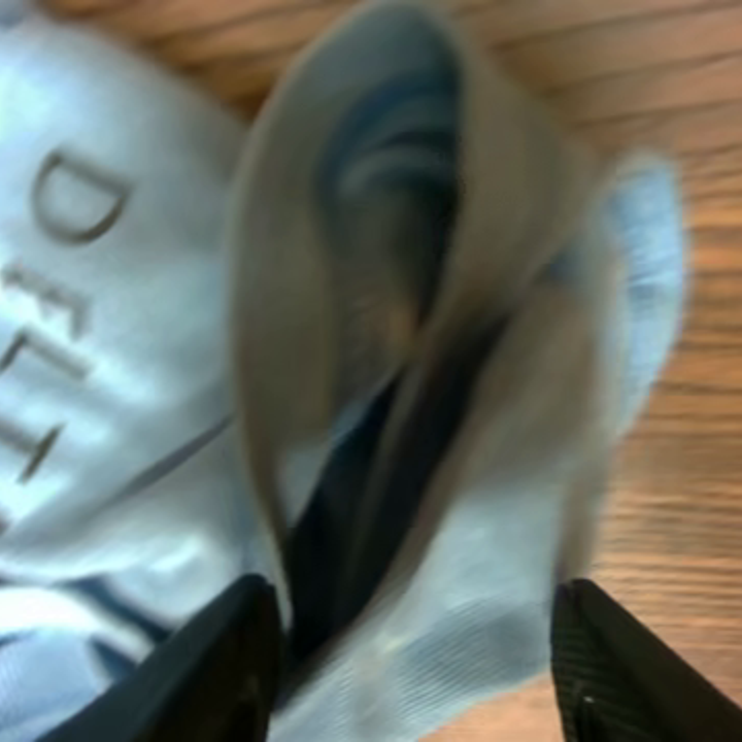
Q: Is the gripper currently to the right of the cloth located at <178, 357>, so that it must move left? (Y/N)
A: Y
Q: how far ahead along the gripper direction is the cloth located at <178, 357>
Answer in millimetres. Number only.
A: 30
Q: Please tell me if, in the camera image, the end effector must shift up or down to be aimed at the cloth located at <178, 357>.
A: up
